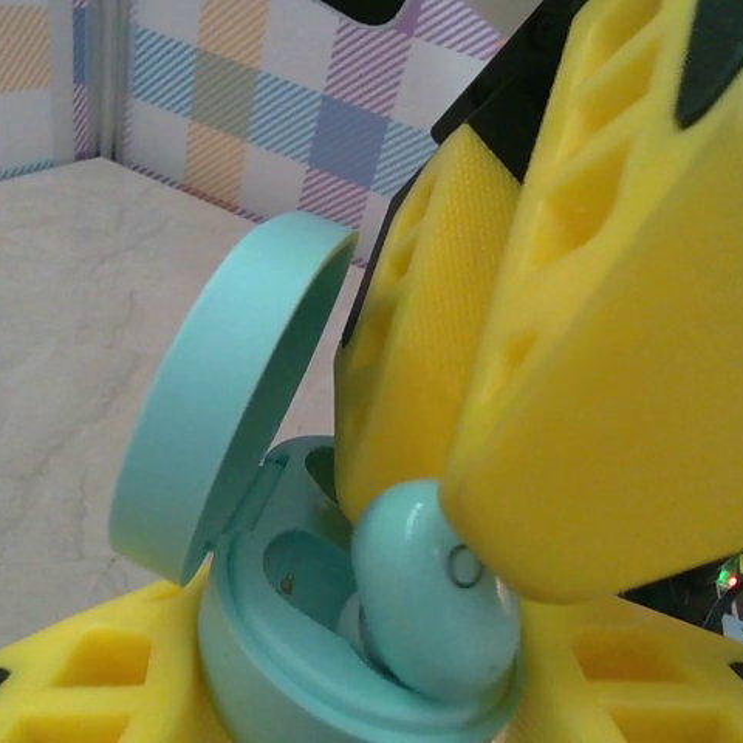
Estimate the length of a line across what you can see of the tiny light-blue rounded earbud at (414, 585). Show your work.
Real size ≈ 2.2 cm
Edge pixels: (364, 514), (490, 694)
Size in the image = √((490 − 364)² + (694 − 514)²) = 220 px
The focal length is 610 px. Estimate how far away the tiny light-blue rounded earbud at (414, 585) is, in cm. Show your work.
Depth = focal length × real size ÷ size in the image = 610 × 2.2 ÷ 220 = 6.1 cm
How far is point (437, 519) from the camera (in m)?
0.059
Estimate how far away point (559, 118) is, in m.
0.061
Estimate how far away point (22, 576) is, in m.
0.322
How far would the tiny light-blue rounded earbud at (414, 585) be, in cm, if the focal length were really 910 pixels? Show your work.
Depth = focal length × real size ÷ size in the image = 910 × 2.2 ÷ 220 = 9.1 cm
